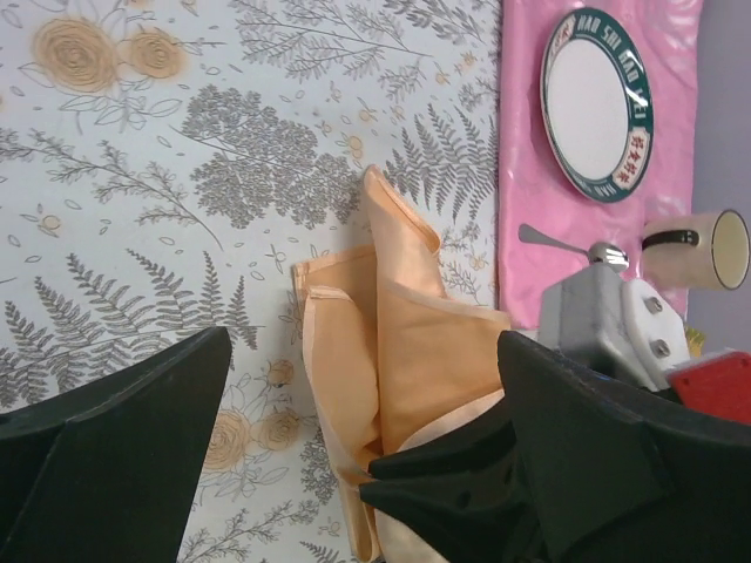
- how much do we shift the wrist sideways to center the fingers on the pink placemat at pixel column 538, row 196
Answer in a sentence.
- The arm's lateral step to align the jaws with the pink placemat at pixel column 538, row 196 is 0.167 m right.
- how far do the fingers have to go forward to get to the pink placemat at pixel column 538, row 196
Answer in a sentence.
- The approach depth from the fingertips to the pink placemat at pixel column 538, row 196 is about 0.273 m.
